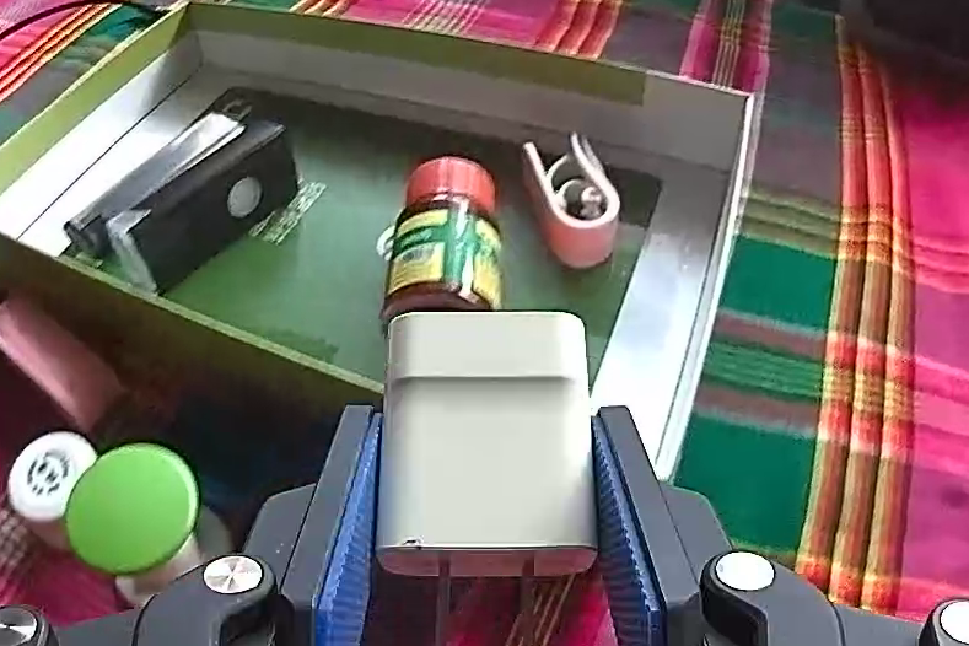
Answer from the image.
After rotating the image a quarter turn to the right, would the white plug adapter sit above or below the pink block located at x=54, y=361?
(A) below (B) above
(A) below
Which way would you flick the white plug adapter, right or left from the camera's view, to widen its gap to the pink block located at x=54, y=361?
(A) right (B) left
(A) right
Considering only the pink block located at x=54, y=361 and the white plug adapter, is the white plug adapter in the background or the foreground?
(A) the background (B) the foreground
(B) the foreground
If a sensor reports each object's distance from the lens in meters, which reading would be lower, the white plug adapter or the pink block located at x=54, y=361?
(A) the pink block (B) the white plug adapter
(B) the white plug adapter
